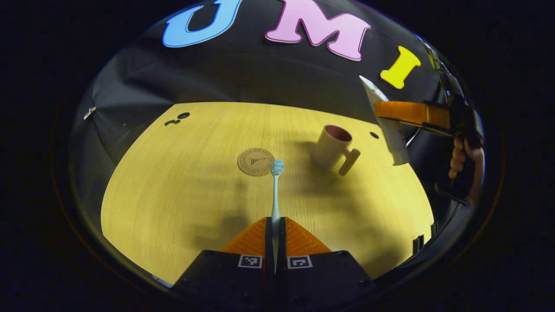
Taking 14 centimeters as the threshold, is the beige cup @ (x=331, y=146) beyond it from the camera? Yes.
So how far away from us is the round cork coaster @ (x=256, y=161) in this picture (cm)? Roughly 32.7 centimeters.
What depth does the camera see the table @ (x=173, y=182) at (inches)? Roughly 9.6 inches.
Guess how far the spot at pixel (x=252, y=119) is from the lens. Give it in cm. Roughly 45.7 centimeters.
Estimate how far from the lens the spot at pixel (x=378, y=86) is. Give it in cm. Roughly 42.2 centimeters.
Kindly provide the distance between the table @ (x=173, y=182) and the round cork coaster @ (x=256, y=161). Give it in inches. Roughly 8.2 inches.
